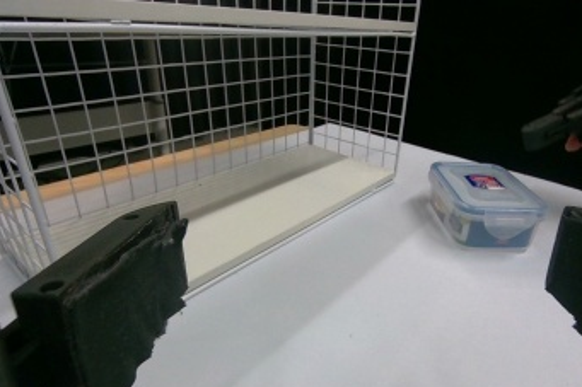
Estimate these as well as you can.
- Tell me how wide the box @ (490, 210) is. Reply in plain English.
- I'd estimate 0.111 metres.
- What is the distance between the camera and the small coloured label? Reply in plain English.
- Its depth is about 0.398 metres.
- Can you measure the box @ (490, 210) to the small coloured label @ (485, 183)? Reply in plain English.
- It comes to 0.059 metres.
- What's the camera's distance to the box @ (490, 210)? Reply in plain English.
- The depth is 0.348 metres.
